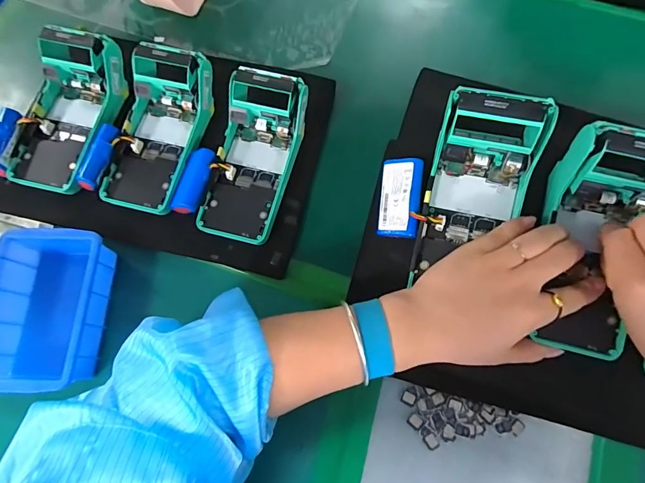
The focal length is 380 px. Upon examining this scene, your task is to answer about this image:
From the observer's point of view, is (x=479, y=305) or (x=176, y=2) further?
(x=176, y=2)

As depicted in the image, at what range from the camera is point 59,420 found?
23.4cm

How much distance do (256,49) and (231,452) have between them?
0.45 metres

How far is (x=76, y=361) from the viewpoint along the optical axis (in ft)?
1.12

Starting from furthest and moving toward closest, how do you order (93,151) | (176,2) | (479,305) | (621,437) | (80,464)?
(176,2), (93,151), (621,437), (479,305), (80,464)

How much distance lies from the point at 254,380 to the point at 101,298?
218 mm

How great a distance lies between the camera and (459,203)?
1.068 ft

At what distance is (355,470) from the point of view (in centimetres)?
34.9

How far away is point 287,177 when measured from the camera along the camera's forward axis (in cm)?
41.1

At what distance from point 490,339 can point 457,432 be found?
0.13 meters

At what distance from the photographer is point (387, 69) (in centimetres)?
46.8

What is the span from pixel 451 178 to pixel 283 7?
350 millimetres

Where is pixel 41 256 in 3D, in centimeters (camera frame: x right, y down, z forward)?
(-28.7, 1.6, 39.8)

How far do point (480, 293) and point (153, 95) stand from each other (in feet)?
1.23

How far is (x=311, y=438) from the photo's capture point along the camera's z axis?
35.7 cm

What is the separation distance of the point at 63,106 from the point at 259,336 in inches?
14.27

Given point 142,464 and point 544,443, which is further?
point 544,443

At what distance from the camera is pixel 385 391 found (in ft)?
1.21

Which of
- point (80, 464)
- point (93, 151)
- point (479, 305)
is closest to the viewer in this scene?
point (80, 464)

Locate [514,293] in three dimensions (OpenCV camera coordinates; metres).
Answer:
(0.137, 0.037, 0.271)

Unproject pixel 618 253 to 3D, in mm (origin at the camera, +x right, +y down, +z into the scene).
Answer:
(205, 8, 263)

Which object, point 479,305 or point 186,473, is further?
point 479,305

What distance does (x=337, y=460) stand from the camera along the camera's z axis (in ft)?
1.16
